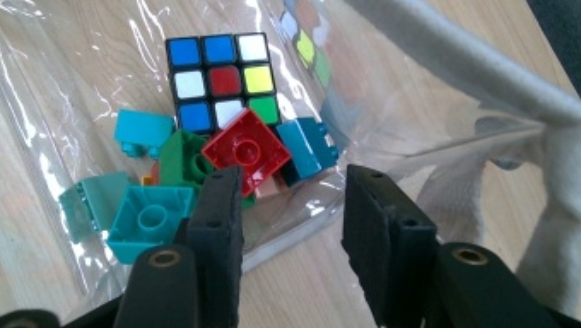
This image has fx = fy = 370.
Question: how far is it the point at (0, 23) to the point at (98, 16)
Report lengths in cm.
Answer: 6.0 cm

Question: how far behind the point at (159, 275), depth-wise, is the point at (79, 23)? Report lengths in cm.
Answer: 17.7 cm

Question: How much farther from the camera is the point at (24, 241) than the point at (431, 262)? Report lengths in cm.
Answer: 13.9 cm

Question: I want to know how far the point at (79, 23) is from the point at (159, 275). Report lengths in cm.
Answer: 24.2 cm

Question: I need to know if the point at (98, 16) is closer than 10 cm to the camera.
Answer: no

